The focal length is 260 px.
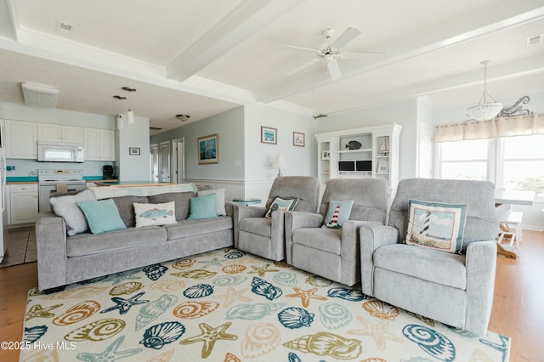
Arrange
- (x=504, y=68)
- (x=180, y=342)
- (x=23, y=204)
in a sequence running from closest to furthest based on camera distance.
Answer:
(x=180, y=342), (x=504, y=68), (x=23, y=204)

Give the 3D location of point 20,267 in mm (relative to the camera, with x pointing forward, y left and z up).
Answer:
(2887, 2749, -944)

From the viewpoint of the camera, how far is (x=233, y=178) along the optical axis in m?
5.35

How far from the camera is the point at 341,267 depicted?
2344 millimetres

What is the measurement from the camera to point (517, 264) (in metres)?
3.00

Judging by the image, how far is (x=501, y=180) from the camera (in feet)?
16.9

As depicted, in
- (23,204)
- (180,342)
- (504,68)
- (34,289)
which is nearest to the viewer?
(180,342)

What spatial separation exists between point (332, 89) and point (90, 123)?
5.15 m

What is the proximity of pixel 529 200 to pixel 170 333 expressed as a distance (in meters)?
3.86

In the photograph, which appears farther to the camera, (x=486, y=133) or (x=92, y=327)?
(x=486, y=133)

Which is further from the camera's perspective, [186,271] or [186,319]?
[186,271]

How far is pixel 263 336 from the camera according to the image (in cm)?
168

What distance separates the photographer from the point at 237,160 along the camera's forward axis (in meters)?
5.21

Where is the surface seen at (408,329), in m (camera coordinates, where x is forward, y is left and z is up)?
(1.77, -0.91, -0.99)

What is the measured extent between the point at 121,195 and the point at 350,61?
345cm

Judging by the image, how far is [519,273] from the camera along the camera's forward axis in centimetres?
275

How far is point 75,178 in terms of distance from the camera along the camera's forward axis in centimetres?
566

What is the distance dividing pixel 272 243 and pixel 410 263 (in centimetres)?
146

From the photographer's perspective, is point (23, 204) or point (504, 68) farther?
point (23, 204)

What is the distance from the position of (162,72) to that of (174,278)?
2.96m

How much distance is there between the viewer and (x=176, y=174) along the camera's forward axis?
24.6 feet

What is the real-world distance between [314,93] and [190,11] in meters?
3.06

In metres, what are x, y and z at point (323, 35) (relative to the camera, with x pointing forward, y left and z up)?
(3.02, -0.59, 1.67)
